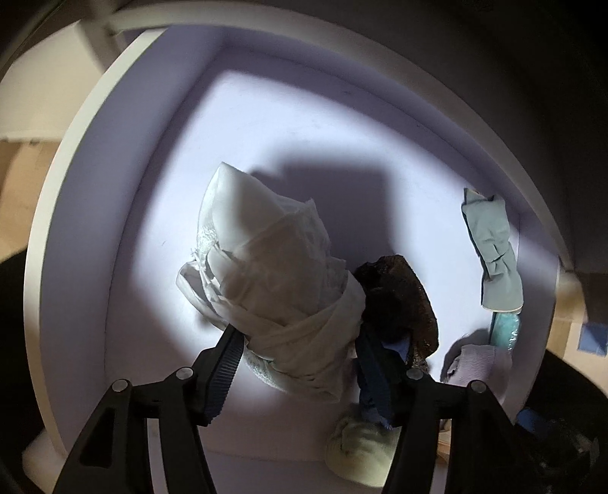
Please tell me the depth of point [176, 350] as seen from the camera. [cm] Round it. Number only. 13
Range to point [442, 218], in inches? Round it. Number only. 7
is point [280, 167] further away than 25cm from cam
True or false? false
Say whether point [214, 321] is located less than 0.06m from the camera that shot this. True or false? false
